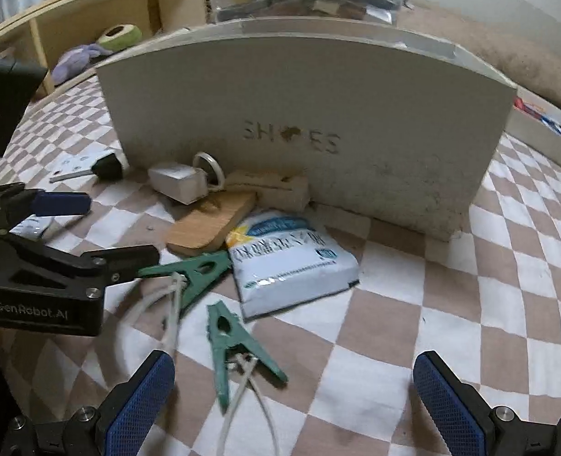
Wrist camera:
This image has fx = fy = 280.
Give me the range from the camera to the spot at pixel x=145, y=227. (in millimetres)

185 mm

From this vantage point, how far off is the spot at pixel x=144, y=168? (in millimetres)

250 mm

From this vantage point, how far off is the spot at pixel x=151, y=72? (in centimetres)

17.0 cm

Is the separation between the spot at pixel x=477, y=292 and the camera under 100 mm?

nope

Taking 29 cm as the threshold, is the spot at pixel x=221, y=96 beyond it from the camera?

nope

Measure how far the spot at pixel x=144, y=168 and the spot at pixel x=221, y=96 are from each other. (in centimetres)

12.8 cm

